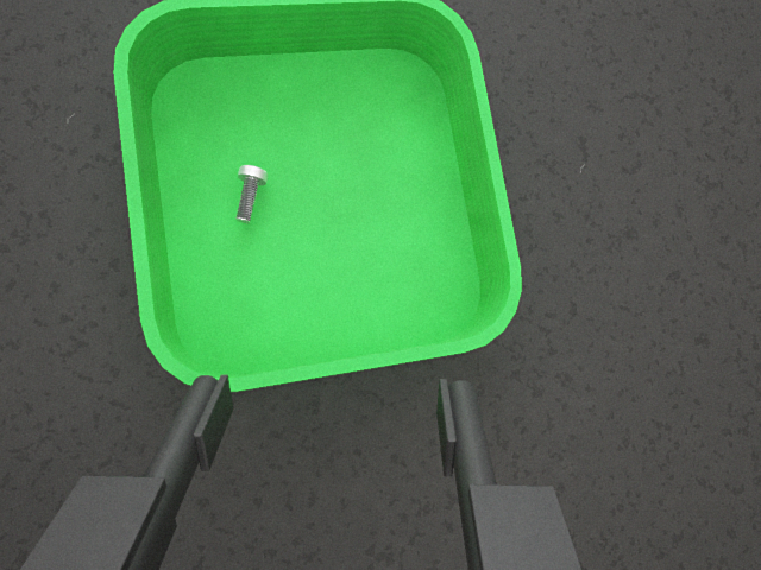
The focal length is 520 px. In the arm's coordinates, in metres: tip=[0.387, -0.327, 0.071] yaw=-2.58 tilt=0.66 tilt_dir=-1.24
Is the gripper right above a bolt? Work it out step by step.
Bolt: pixel (249, 190)
Spot straight below the gripper: (323, 384)
Gap right in the picture ≈ -0.032 m
Gap up in the picture ≈ 0.075 m
Picture right, in the arm's axes = (cos(yaw), sin(yaw)) = (cos(-2.58), sin(-2.58)) = (-0.846, -0.533)
Picture up, in the arm's axes = (-sin(yaw), cos(yaw)) = (0.533, -0.846)
Move = gap right × picture right + gap up × picture up = -0.032 × (-0.846, -0.533) + 0.075 × (0.533, -0.846) = (0.067, -0.046) m
Goal = tip + move = (0.387, -0.327) + (0.067, -0.046) = (0.454, -0.373) m
Length of the move = √(0.067² + (-0.046)²) = 0.081 m
Lined up (within 0.02 m)? 0.081 ≥ 0.02, so no
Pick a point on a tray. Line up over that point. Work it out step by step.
Tray: pixel (337, 200)
Spot straight below the gripper: (323, 384)
Gap right in the picture ≈ 0.003 m
Gap up in the picture ≈ 0.076 m
Picture right, in the arm's axes = (cos(yaw), sin(yaw)) = (cos(-2.58), sin(-2.58)) = (-0.846, -0.533)
Picture up, in the arm's axes = (-sin(yaw), cos(yaw)) = (0.533, -0.846)
Move = gap right × picture right + gap up × picture up = 0.003 × (-0.846, -0.533) + 0.076 × (0.533, -0.846) = (0.038, -0.066) m
Goal = tip + move = (0.387, -0.327) + (0.038, -0.066) = (0.425, -0.393) m
Length of the move = √(0.038² + (-0.066)²) = 0.076 m
Lined up already (within 0.02 m)? 0.076 ≥ 0.02, so no
